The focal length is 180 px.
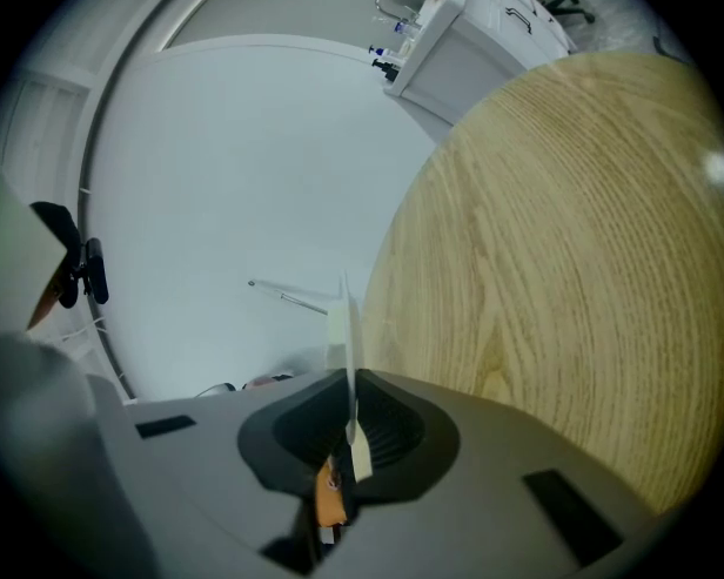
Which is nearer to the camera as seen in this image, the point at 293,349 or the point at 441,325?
the point at 441,325

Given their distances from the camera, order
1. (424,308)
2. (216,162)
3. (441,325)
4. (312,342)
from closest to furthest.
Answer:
(441,325)
(424,308)
(216,162)
(312,342)

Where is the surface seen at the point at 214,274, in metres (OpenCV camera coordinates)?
(-0.695, -0.069, 0.692)

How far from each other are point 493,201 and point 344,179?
66.1 centimetres

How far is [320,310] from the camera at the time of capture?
791mm

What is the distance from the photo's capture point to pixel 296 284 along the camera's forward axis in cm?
77.2

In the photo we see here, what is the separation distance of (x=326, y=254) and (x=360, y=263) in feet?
0.506

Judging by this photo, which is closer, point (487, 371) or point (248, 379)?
point (487, 371)

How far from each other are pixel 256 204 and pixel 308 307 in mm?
495

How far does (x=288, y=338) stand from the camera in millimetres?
871

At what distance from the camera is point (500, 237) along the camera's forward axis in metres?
0.105

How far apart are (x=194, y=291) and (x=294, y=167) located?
2.544 ft

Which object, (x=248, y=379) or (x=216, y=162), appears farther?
(x=248, y=379)

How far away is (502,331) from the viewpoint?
0.091m

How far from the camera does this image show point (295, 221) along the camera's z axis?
2.202ft

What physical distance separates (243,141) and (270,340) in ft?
3.075

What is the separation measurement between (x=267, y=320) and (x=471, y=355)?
35.35 inches

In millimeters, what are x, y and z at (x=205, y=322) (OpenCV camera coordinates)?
(-848, 183, 768)

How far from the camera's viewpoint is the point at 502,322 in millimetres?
93

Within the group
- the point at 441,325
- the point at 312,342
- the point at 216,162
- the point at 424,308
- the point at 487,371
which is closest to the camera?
the point at 487,371

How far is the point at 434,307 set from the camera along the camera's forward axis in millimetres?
169

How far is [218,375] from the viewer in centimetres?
90.8

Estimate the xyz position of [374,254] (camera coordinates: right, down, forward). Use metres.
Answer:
(0.055, -0.156, 0.772)
